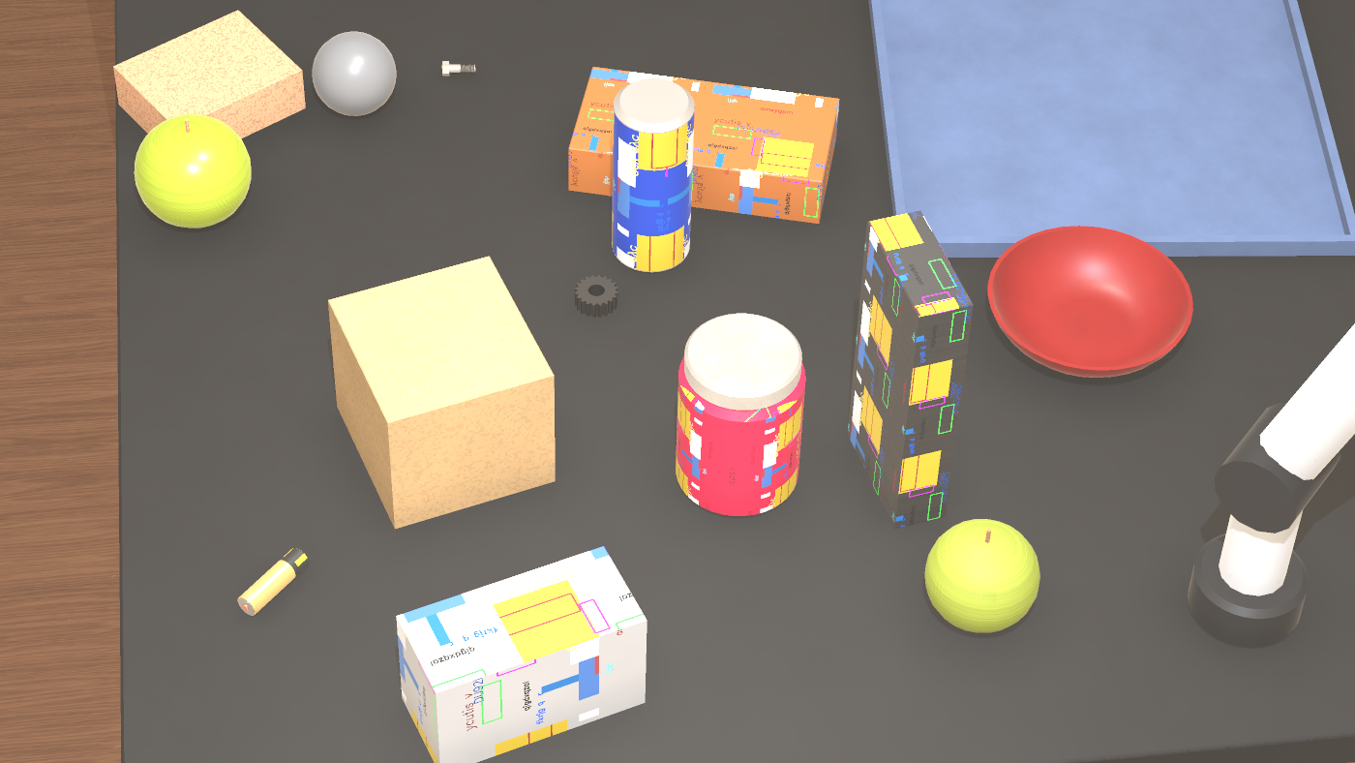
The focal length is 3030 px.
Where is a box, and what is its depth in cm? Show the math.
Pixel: (443, 391)
Endpoints: (411, 277), (478, 502)
Size in pixels = sqrt((478 - 411)^2 + (502 - 277)^2) = 235 px
Real size ≈ 14.7 cm
Distance from the camera = focal length * real size / size in pixels = 3030 * 14.7 / 235 = 189.5 cm
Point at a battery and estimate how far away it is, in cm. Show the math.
Pixel: (273, 581)
Endpoints: (242, 609), (303, 554)
Size in pixels = sqrt((303 - 242)^2 + (609 - 554)^2) = 82 px
Real size ≈ 5.2 cm
Distance from the camera = focal length * real size / size in pixels = 3030 * 5.2 / 82 = 192.1 cm
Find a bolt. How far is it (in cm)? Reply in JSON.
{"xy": [456, 68], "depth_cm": 218.2}
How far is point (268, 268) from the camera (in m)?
2.045
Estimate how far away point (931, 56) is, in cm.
220.9
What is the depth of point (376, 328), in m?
1.870
